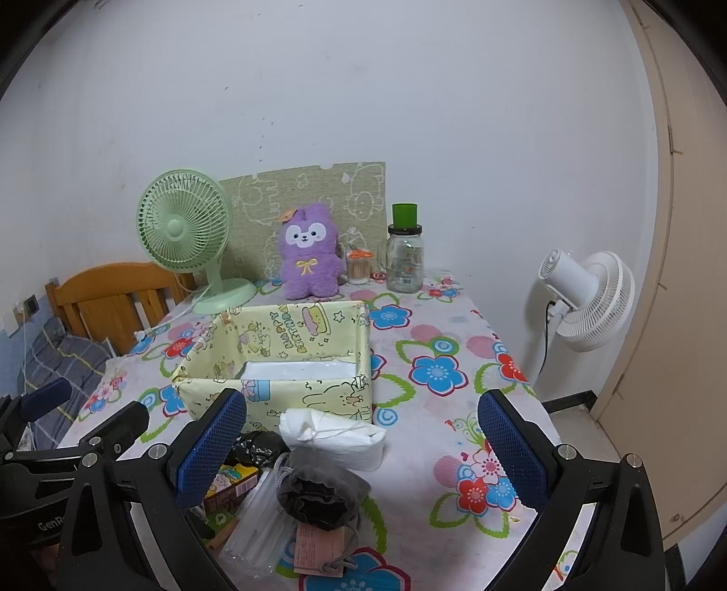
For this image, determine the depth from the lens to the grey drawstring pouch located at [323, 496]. 7.0 in
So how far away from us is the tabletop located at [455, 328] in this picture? 18.4 in
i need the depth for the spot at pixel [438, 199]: 25.2 in
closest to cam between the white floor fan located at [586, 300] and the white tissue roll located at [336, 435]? the white tissue roll
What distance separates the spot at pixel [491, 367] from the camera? 14.5 in
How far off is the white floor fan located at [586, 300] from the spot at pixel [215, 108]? 42.0 in
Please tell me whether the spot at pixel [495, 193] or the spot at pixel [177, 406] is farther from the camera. the spot at pixel [495, 193]
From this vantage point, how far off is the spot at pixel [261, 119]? 21.1 in
